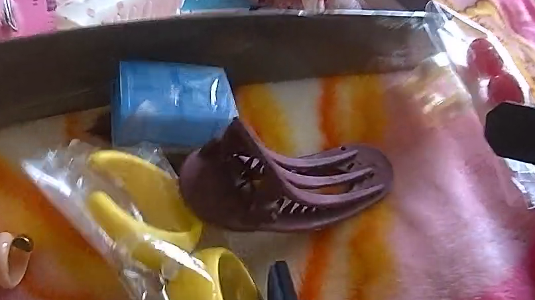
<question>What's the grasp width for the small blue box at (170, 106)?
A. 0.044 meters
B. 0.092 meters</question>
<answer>A.</answer>
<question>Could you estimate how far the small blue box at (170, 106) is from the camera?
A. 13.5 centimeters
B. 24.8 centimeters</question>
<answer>A.</answer>
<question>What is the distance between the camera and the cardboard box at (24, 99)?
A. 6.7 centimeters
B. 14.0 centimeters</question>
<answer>B.</answer>
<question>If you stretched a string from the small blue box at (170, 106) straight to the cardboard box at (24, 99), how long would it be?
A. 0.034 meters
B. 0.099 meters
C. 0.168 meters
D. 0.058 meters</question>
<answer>D.</answer>
